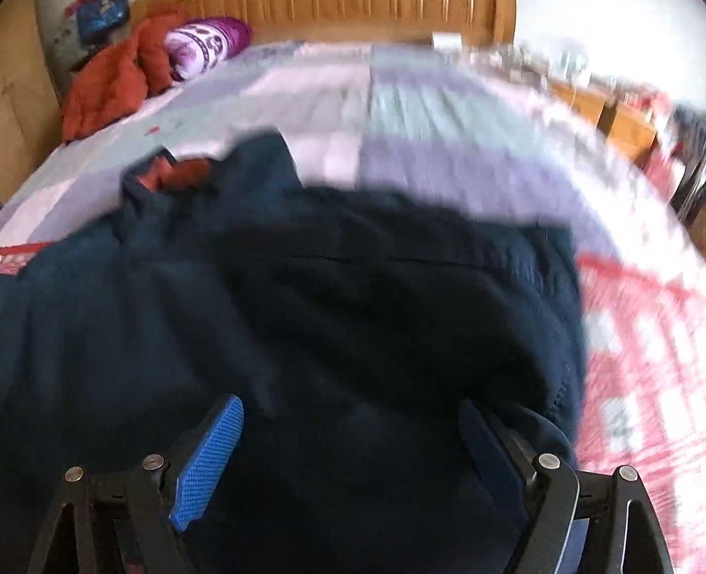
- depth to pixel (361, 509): 97 mm
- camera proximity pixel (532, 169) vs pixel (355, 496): Pixel (355, 496)
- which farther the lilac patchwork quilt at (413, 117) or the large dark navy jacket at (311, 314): The lilac patchwork quilt
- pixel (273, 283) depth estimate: 162 mm
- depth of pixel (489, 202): 296 mm
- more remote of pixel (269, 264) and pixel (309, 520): Pixel (269, 264)
